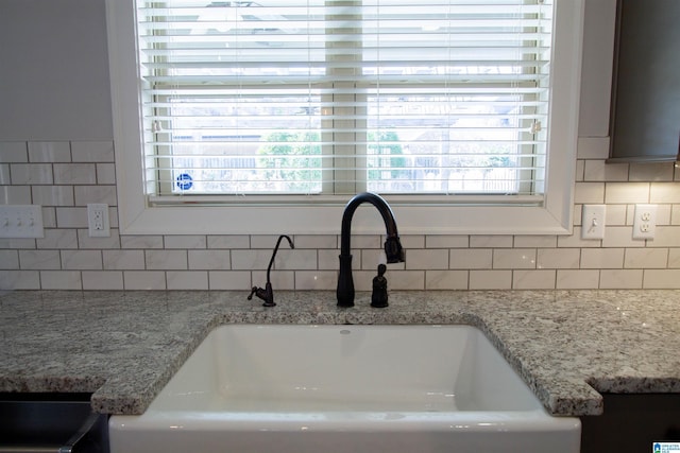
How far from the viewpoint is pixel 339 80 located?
1357mm

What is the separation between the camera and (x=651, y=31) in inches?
45.8

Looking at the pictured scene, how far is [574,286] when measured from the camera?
1403 millimetres

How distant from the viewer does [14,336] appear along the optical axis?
102cm

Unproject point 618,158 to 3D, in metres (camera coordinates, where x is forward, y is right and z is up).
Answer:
(1.29, 0.89, 0.22)

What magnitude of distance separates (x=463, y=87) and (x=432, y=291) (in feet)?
2.33

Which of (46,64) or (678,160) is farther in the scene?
(46,64)

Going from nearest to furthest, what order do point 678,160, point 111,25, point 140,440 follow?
point 140,440, point 678,160, point 111,25

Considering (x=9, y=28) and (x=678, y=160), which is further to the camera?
(x=9, y=28)

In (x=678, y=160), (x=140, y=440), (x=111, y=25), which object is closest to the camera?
(x=140, y=440)

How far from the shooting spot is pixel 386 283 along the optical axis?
124cm

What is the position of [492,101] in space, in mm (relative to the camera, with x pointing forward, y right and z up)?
(1389, 522, 429)

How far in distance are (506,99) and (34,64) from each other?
5.20ft

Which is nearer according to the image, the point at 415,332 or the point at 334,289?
the point at 415,332

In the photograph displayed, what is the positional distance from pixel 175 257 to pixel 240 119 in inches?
20.8

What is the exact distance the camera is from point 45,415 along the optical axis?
84cm

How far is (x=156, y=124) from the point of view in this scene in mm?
1416

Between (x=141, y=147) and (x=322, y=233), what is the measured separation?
0.68m

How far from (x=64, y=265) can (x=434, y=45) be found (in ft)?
4.87

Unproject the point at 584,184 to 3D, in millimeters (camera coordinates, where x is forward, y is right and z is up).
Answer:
(1360, 821, 142)

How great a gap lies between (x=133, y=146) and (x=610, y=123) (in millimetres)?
1588

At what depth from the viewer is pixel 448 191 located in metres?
1.43

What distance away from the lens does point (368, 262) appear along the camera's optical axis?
1404 millimetres
